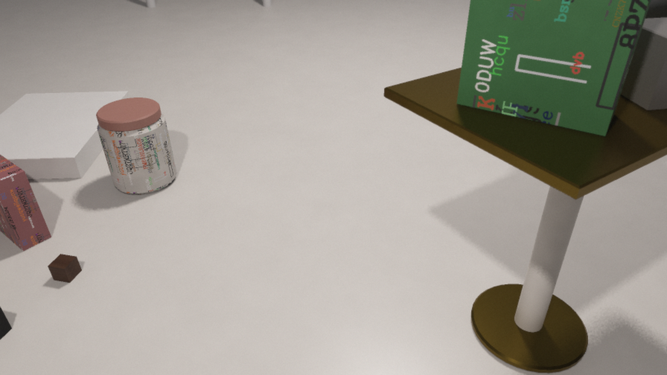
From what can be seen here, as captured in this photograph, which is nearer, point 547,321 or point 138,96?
point 547,321

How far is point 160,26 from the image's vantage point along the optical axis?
1.42 meters

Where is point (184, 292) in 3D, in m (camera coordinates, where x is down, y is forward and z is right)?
(0.113, 0.530, -0.159)

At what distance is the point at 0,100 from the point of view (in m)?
0.98

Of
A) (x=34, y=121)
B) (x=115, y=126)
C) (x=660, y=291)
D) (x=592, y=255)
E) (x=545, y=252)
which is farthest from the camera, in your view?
(x=34, y=121)

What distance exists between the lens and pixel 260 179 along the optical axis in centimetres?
72.0

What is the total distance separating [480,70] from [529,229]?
0.37 meters

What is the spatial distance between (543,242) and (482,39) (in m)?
0.20

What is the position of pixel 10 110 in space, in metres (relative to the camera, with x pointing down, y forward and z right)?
(-0.132, 0.849, -0.553)

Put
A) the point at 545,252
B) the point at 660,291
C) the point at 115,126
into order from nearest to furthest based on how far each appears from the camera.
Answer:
1. the point at 545,252
2. the point at 660,291
3. the point at 115,126

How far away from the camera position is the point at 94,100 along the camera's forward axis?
0.88 meters

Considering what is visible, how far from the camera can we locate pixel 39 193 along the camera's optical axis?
27.44 inches

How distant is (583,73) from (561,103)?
2.0cm

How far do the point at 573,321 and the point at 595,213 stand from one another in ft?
0.70

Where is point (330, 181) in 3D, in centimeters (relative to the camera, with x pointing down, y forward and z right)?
(-0.9, 71.4, -0.5)

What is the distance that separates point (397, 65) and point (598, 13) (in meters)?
0.89

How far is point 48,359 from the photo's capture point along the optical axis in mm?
460

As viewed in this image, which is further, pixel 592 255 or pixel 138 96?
pixel 138 96

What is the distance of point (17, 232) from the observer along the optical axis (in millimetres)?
577

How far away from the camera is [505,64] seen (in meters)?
0.29

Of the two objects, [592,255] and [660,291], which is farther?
[592,255]

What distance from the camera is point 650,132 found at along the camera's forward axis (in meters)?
0.28

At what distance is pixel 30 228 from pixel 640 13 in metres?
0.63
